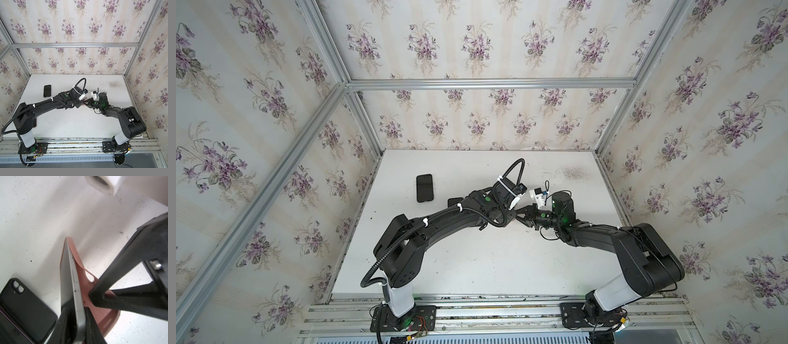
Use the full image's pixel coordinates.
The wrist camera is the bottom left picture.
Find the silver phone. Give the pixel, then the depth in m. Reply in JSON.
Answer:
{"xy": [71, 278], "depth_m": 0.099}

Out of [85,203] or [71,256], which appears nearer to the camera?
[71,256]

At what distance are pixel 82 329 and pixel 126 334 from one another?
0.180 metres

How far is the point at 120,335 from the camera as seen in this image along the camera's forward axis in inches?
7.89

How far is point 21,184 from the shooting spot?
0.252 m

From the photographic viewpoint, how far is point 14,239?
0.238 meters

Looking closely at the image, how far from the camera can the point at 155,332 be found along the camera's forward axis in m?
0.197

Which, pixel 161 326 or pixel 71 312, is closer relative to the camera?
pixel 71 312

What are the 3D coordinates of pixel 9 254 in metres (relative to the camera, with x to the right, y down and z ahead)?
(-0.199, -0.012, 0.235)

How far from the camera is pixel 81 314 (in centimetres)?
7.5

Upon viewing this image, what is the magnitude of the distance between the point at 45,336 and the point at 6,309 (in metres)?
0.114

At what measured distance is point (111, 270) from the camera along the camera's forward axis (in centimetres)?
8.2

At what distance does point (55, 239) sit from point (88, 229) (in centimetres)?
8.4

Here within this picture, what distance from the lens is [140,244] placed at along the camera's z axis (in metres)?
0.065

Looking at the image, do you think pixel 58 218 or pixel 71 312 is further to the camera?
pixel 58 218

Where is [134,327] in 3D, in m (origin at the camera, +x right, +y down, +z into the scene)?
(0.100, 0.127, 0.200)

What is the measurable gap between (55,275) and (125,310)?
170 millimetres

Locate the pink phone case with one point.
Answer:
(78, 259)

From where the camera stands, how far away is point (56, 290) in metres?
0.217
